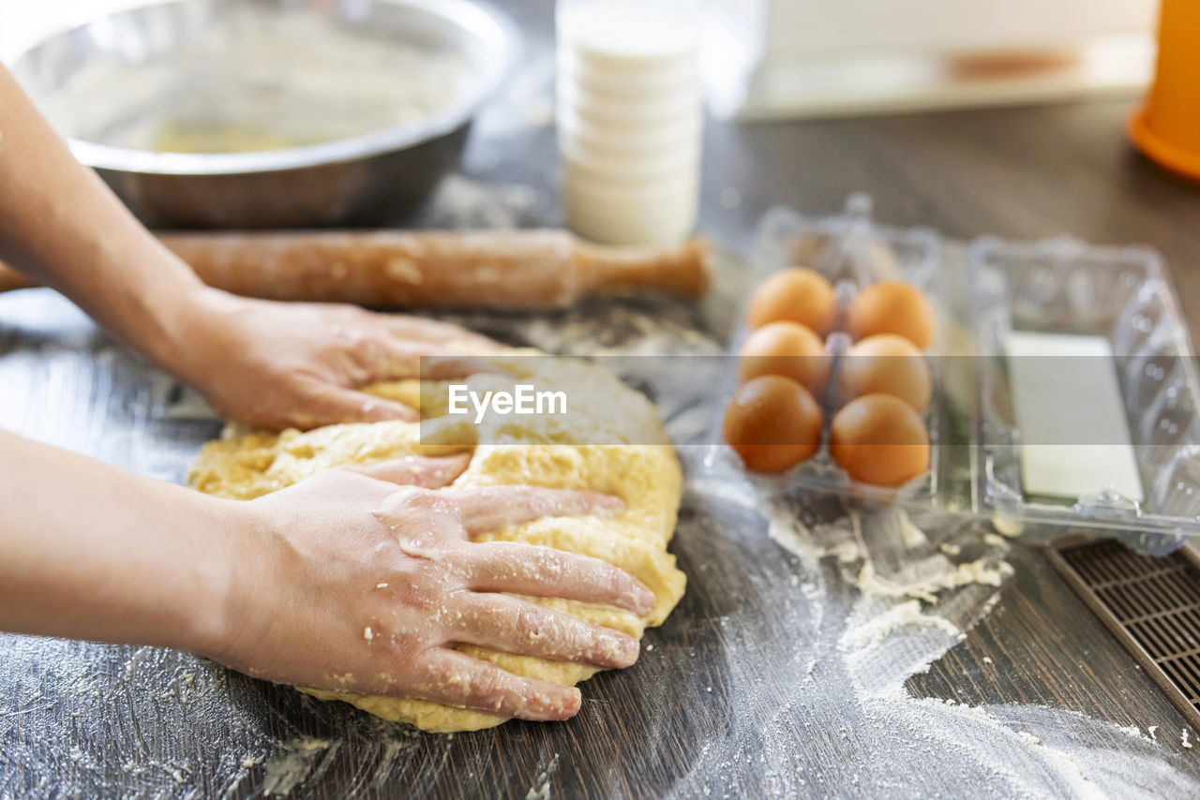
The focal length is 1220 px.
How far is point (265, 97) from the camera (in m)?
0.855
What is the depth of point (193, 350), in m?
0.582
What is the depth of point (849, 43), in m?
0.884
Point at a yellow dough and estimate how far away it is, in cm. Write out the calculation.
Pixel: (502, 454)
Edge pixels: (197, 462), (676, 509)
Size in the image = sqrt((676 - 197)^2 + (509 - 462)^2) = 481 px
True size ≈ 22.1 cm
Distance = focal length * true size / size in the image = 1220 * 22.1 / 481 = 56.1 cm
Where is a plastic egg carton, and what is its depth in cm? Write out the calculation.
Pixel: (847, 276)
Edge pixels: (847, 200), (869, 499)
Size in the image = sqrt((869 - 847)^2 + (499 - 200)^2) = 300 px
True size ≈ 17.3 cm
Distance = focal length * true size / size in the image = 1220 * 17.3 / 300 = 70.4 cm
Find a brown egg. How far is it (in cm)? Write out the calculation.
Pixel: (772, 423)
Edge pixels: (729, 401), (817, 449)
Size in the image = sqrt((817 - 729)^2 + (449 - 401)^2) = 100 px
True size ≈ 4.6 cm
Distance = focal length * true size / size in the image = 1220 * 4.6 / 100 = 56.1 cm
